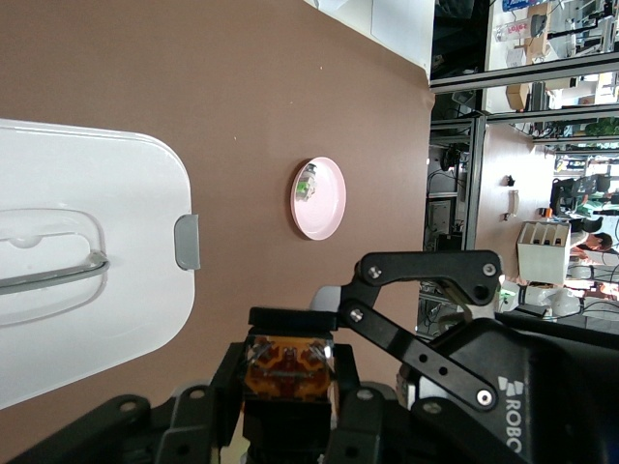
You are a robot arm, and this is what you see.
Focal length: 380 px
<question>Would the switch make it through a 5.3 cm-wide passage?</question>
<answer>Yes.</answer>
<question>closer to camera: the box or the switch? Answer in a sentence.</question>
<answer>The switch is closest.</answer>
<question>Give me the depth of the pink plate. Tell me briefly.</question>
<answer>Close to 83.3 cm.</answer>
